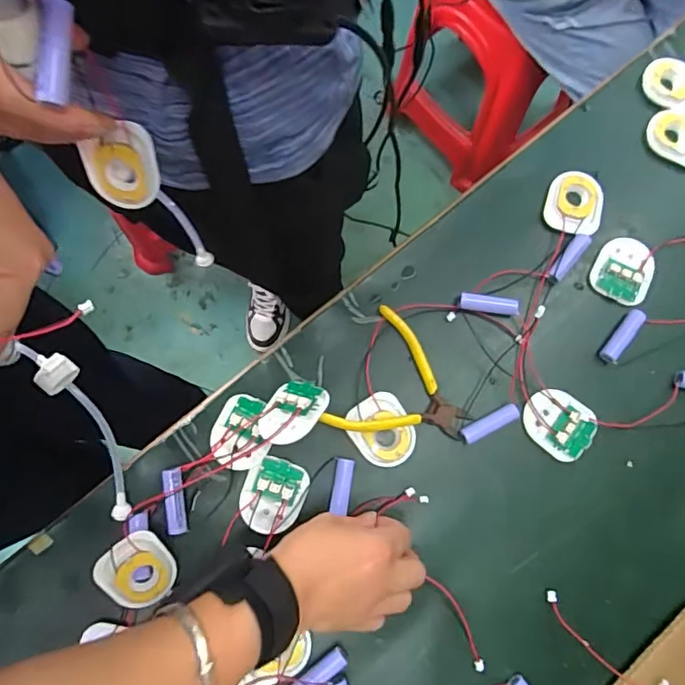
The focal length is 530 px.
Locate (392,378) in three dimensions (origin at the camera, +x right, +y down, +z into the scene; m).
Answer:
(0.042, 0.030, 0.447)

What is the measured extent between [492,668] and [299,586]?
0.626 ft

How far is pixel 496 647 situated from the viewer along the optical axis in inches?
16.17

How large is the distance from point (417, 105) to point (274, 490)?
3.472 feet

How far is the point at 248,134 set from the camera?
365 millimetres

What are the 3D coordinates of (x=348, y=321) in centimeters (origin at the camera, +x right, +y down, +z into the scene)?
(0.5, -1.9, 45.9)

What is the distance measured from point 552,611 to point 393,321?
0.26m

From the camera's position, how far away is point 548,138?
1.602 ft

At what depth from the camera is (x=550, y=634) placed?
0.41 metres

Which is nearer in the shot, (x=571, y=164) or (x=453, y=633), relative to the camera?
(x=453, y=633)

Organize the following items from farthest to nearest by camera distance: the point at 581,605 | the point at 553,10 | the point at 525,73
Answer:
1. the point at 525,73
2. the point at 553,10
3. the point at 581,605

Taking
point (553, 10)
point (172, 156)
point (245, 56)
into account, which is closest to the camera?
point (245, 56)

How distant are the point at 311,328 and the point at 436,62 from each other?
1146 mm

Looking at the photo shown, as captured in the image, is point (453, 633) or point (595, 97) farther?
point (595, 97)

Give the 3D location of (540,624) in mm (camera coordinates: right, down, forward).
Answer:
(155, 220, 412)

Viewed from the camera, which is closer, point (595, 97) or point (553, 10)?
point (595, 97)

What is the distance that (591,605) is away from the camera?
1.361 feet

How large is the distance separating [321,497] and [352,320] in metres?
0.15

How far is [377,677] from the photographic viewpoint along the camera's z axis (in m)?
0.40

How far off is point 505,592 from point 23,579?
37.9cm

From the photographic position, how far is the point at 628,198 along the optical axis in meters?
0.49

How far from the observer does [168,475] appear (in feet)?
1.39

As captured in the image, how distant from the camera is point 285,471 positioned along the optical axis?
0.43 metres
